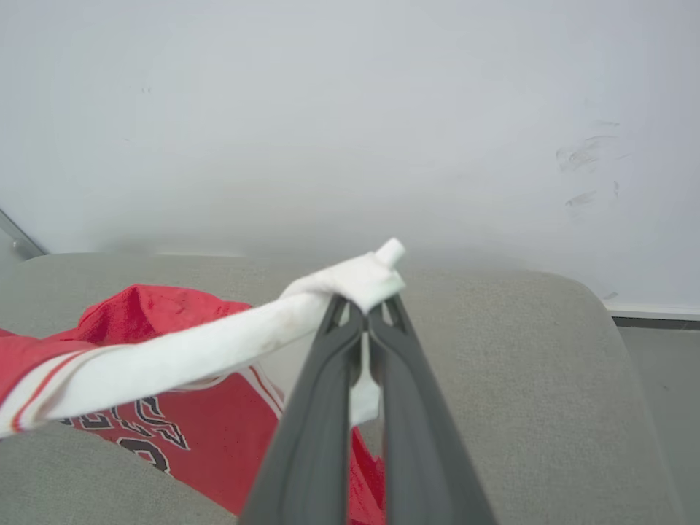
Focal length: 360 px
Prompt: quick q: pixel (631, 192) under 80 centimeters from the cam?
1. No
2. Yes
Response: 2.

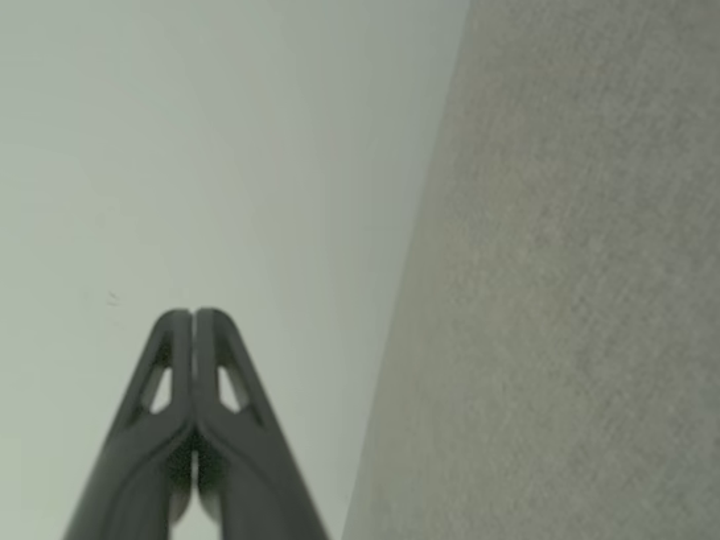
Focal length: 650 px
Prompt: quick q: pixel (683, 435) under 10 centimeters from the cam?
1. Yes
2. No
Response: 2.

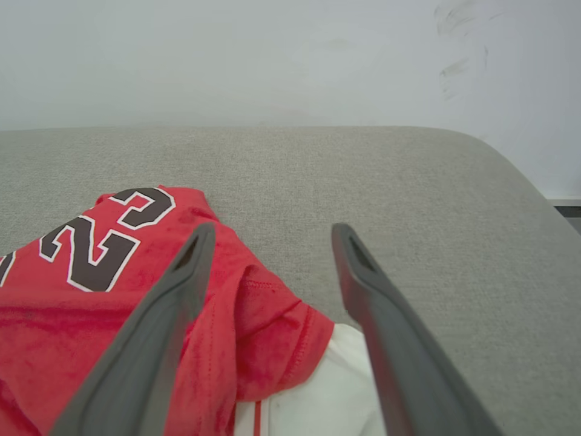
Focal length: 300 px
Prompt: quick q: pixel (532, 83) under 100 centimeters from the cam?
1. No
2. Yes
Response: 2.

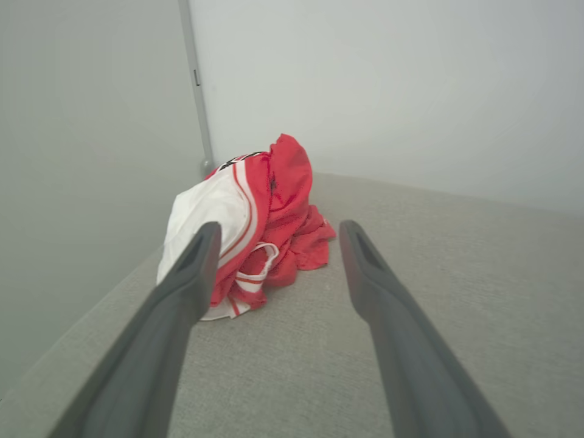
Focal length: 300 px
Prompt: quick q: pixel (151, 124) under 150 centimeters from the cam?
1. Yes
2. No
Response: 1.

